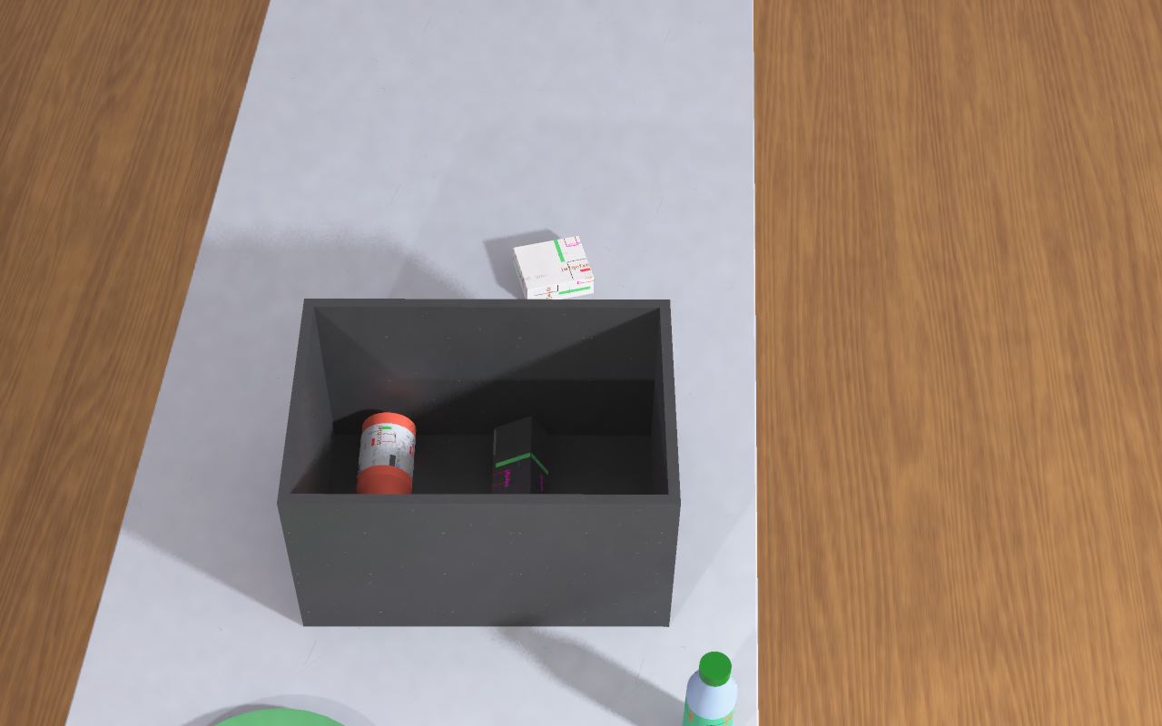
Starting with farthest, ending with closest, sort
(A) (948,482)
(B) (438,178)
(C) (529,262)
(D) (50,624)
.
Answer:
(A) (948,482)
(D) (50,624)
(B) (438,178)
(C) (529,262)

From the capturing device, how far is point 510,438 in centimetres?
187.5

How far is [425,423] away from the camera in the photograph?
1917mm

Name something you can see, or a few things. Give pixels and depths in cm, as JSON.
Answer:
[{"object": "box", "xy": [553, 269], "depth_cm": 206.6}]

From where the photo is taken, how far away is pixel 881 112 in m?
3.490

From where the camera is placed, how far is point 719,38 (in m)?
2.394

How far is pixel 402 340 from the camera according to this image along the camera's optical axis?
180.9 centimetres

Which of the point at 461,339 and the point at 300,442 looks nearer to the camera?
the point at 300,442

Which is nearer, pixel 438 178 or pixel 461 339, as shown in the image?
pixel 461 339

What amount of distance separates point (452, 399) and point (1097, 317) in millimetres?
1663

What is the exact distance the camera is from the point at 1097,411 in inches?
117.83

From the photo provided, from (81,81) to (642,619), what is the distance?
2.238 metres

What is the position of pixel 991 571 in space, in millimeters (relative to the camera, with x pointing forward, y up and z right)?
(2777, -338, 667)

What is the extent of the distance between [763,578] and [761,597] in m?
0.037

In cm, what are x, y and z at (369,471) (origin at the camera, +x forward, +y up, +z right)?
(183.1, -11.6, -22.7)

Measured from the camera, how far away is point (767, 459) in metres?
2.918

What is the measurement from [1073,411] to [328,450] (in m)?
1.594

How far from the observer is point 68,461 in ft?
9.513
